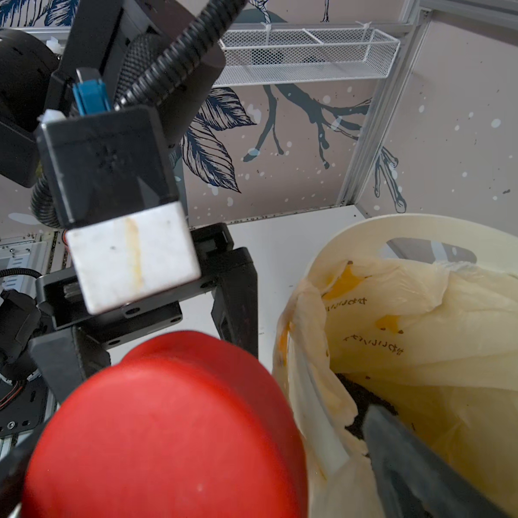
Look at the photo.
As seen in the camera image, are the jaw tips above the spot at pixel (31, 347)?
No.
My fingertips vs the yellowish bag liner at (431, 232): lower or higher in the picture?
The fingertips are lower in the picture.
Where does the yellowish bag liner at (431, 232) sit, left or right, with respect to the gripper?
Looks like right.
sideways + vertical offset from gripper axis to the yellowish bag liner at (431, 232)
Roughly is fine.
Shift 0.21 meters right and 0.02 meters down.
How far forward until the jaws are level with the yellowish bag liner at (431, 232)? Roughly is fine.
0.20 meters from the fingertips.
